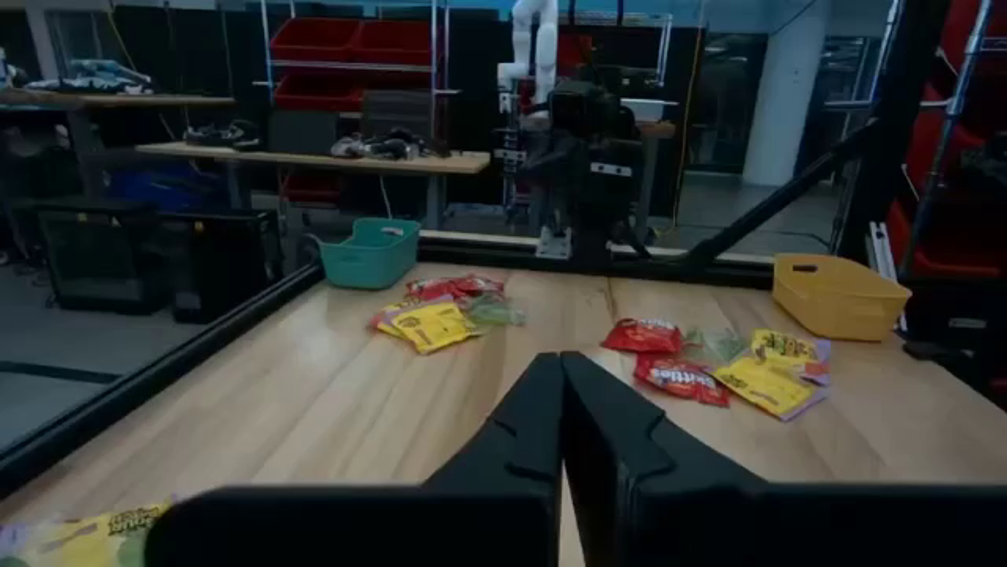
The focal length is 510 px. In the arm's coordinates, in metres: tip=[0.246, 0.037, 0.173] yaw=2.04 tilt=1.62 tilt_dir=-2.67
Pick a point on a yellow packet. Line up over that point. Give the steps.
Yellow packet: pixel (760, 380)
Where the gripper would land: below the picture
Gap right in the picture ≈ 0.231 m
Gap up in the picture ≈ 0.321 m
Picture right, in the arm's axes = (cos(yaw), sin(yaw)) = (cos(2.04), sin(2.04)) = (-0.452, 0.892)
Picture up, in the arm's axes = (-sin(yaw), cos(yaw)) = (-0.892, -0.452)
Move = gap right × picture right + gap up × picture up = 0.231 × (-0.452, 0.892) + 0.321 × (-0.892, -0.452) = (-0.391, 0.061) m
New position = tip + move = (0.246, 0.037) + (-0.391, 0.061) = (-0.145, 0.098) m
Distance to move = √((-0.391)² + 0.061²) = 0.396 m
Lined up before moving (within 0.02 m)? 0.396 ≥ 0.02, so no
